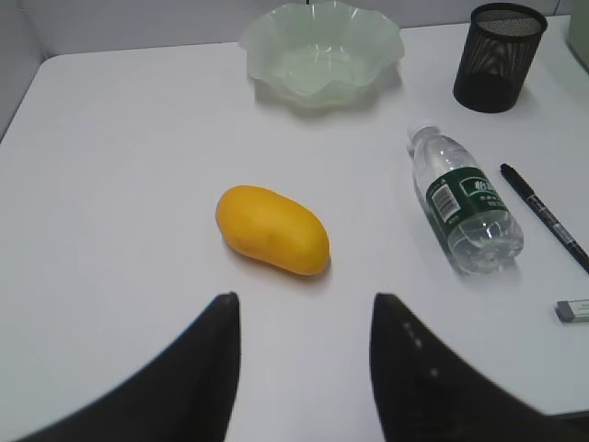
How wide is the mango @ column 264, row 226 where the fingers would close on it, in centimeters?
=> About 6.1 cm.
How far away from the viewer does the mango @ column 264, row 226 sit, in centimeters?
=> The depth is 39.2 cm.
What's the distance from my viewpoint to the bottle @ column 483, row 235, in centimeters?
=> Somewhere near 38.0 cm.
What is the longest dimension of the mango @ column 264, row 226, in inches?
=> It measures roughly 4.4 in.
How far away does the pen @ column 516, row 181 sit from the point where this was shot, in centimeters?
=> I'd say 47.3 cm.
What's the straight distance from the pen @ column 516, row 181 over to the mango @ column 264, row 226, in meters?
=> I'd say 0.272 m.
